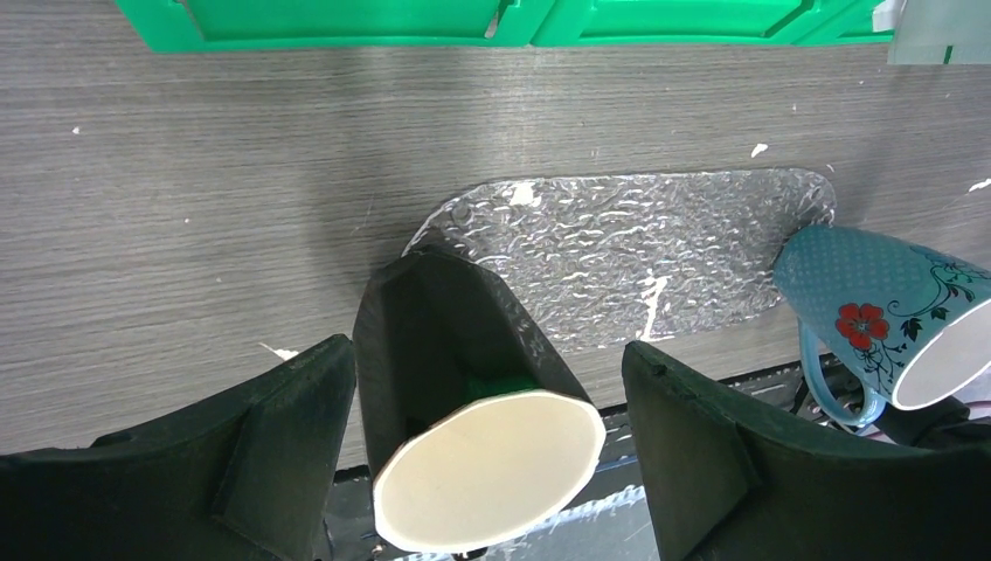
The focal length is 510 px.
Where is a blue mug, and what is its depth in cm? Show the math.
Pixel: (889, 298)
Endpoints: (868, 233), (924, 406)
Size in pixels = sqrt((924 - 868)^2 + (406 - 233)^2) = 182 px
True size: about 10.2 cm
Distance from the camera = focal length * true size / size in pixels = 510 * 10.2 / 182 = 28.6 cm
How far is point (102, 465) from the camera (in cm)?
5.3
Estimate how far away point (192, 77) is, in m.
0.179
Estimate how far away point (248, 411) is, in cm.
8.6
